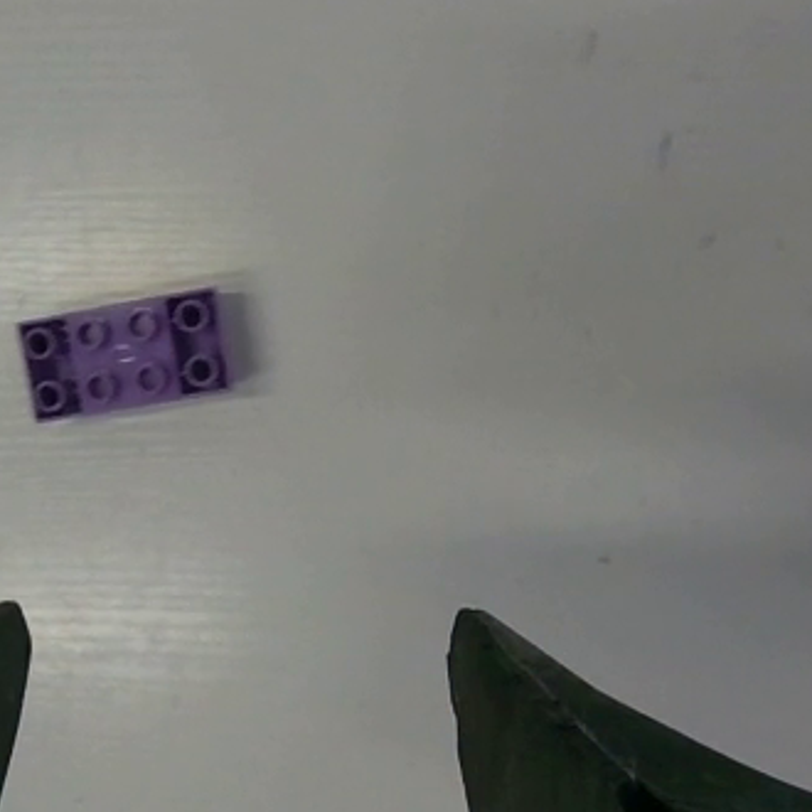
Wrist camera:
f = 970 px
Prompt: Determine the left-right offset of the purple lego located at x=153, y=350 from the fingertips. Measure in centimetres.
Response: left: 3 centimetres

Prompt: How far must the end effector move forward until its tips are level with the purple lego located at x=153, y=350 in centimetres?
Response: 14 centimetres

